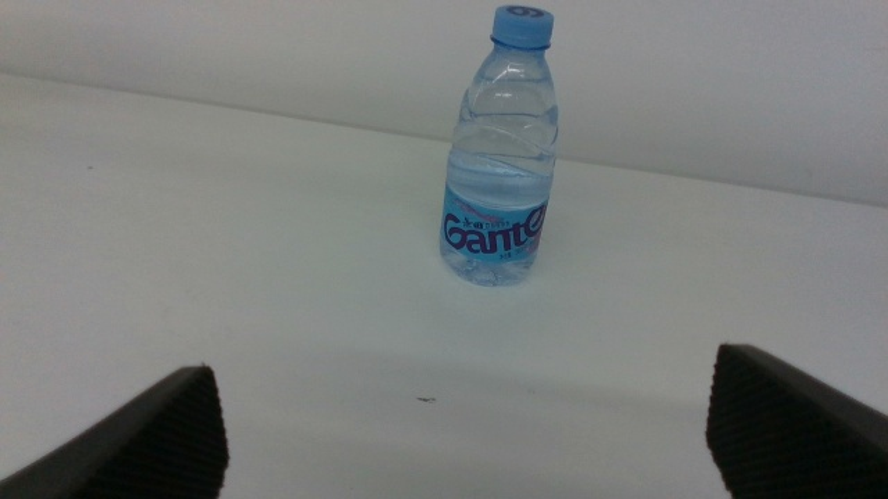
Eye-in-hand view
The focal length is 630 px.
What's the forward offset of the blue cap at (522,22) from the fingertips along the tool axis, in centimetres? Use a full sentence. The approach depth from the fingertips to the blue cap at (522,22) is about 22.3 centimetres.
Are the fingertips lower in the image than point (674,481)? No.
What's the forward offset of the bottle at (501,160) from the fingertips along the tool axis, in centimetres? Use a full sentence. The approach depth from the fingertips to the bottle at (501,160) is about 23.9 centimetres.
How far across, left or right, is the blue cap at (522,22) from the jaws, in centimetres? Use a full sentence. Lining my fingers up with the blue cap at (522,22) takes a sideways move of 3.1 centimetres to the right.
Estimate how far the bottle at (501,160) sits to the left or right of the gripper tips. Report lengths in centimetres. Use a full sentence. The lateral move that lines the hand up with the bottle at (501,160) is 2.5 centimetres to the right.
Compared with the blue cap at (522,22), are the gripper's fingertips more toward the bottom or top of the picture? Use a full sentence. The gripper's fingertips are nearer the bottom of the picture than the blue cap at (522,22).
